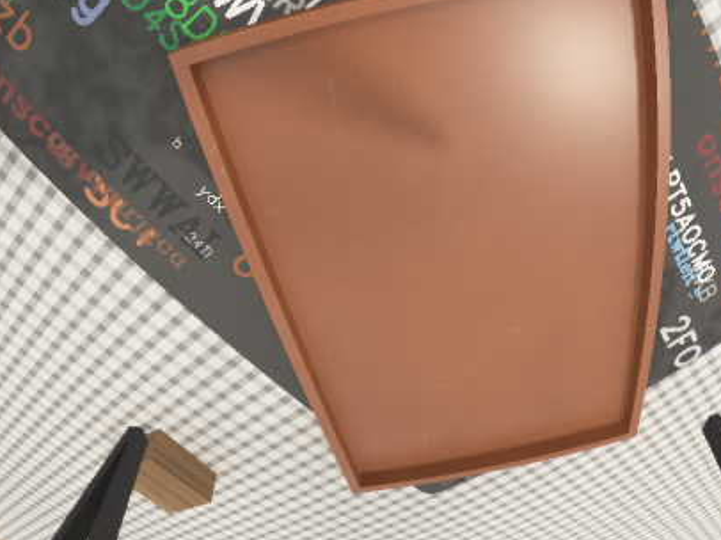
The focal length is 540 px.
- Determine whether the surface at x=625, y=388 is positioned at a distance of less than 60 centimeters from the camera. True or false?
- True
- Estimate depth: the block at pixel x=173, y=475. In cm, please.
- 24.3 centimeters
- Depth reading at the tray at pixel x=453, y=206? In cm, please.
- 17.5 centimeters
- From where the camera stands, is the surface at x=581, y=341 or the surface at x=281, y=116 closer?
- The surface at x=281, y=116
- Please tell me the depth of the surface at x=254, y=199 as seen from the camera. In cm, please.
- 17.3 centimeters
- For this image, determine the depth of the surface at x=613, y=45. In cm, please.
- 14.2 centimeters
- what is distance of the surface at x=277, y=228 to the camera
In cm, please.
- 17.9 centimeters
- Tell me the distance from the viewpoint to the surface at x=645, y=194. In cm, please.
- 17.1 centimeters
